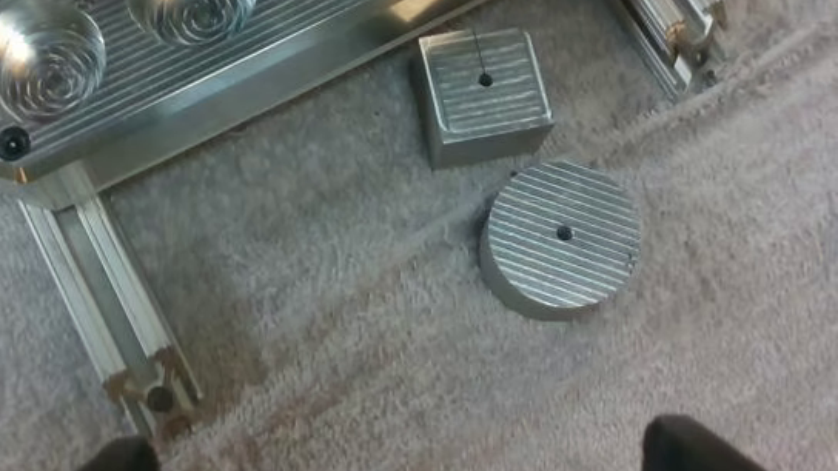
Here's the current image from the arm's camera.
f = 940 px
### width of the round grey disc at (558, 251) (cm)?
About 4.8 centimetres, judging by the image.

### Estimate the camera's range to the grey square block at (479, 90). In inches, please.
That's 12.5 inches.

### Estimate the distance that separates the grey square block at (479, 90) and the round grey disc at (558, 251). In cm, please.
6.1 centimetres or so.

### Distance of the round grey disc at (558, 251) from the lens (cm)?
I'd estimate 30.2 centimetres.

